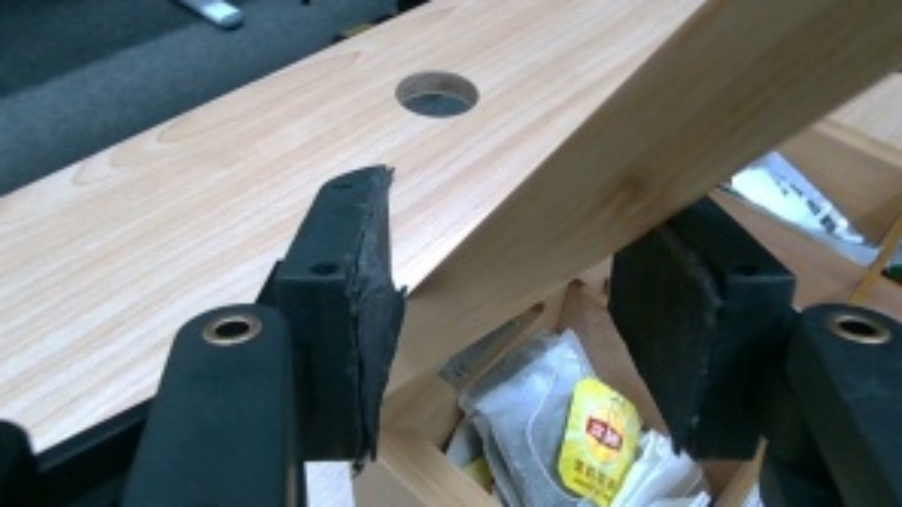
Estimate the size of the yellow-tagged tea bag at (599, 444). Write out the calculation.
Actual size ≈ 3.1 cm
Edge pixels: (588, 495), (612, 389)
Size in the image = √((612 − 588)² + (495 − 389)²) = 109 px
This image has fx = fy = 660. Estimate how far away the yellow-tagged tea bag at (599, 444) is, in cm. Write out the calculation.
Depth = focal length × actual size / size in the image = 660 × 3.1 / 109 = 18.8 cm
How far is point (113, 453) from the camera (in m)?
0.069
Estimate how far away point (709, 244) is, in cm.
8.2
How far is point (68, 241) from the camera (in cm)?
29.7
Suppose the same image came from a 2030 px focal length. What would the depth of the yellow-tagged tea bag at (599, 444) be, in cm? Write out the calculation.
Depth = focal length × actual size / size in the image = 2030 × 3.1 / 109 = 57.7 cm
